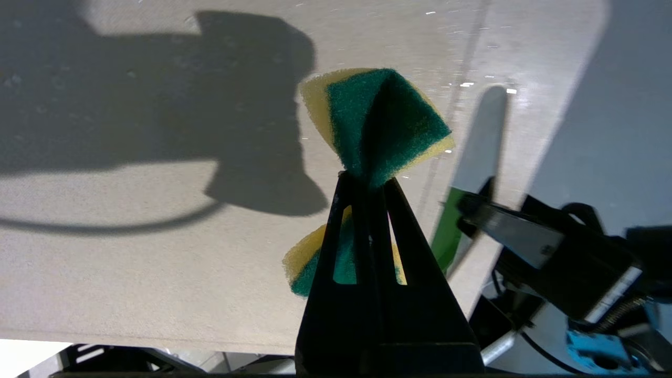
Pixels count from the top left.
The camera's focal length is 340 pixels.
Range to the spot at (602, 292)? Round it.
Answer: 0.20 m.
What's the camera's distance to the spot at (549, 253)? Round it.
Answer: 0.21 m.
What's the z-distance of the spot at (506, 231) from the camera? Round it.
Answer: 0.20 m.
From where this photo was taken, how far away is the spot at (550, 242)? Round it.
Answer: 0.21 m.
